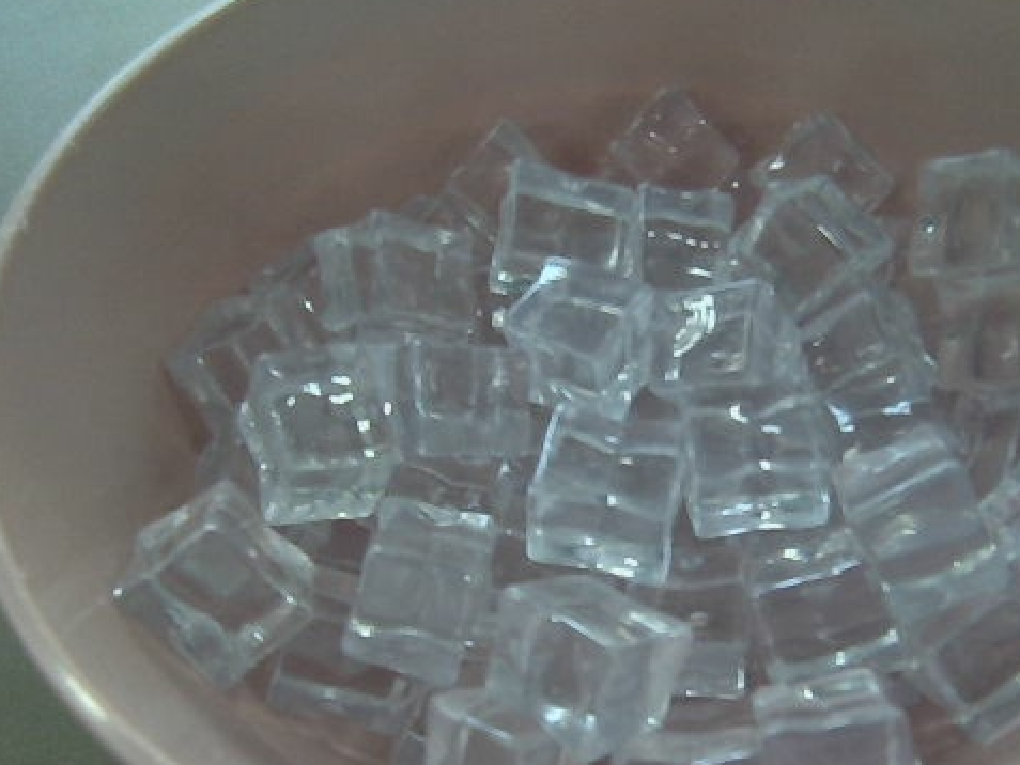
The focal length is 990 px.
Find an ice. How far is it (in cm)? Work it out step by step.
Location: (212, 582)
Opposite edges: (153, 522), (277, 646)
Size in pixels = √((277 - 153)² + (646 - 522)²) = 175 px
Real size ≈ 3.0 cm
Distance from the camera = focal length × real size / size in pixels = 990 × 3.0 / 175 = 17.0 cm
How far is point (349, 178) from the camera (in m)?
0.22
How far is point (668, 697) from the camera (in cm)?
16.6
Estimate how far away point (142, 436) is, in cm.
18.3
